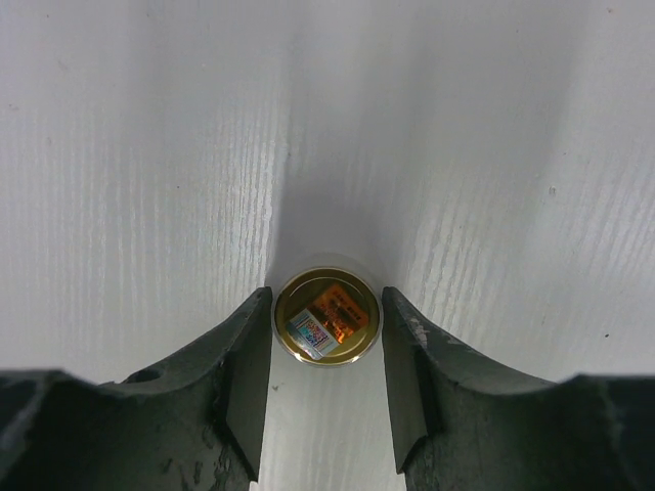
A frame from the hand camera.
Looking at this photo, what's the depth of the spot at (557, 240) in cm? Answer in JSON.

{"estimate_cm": 14.2}

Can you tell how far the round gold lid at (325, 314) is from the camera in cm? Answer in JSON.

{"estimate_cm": 13.8}

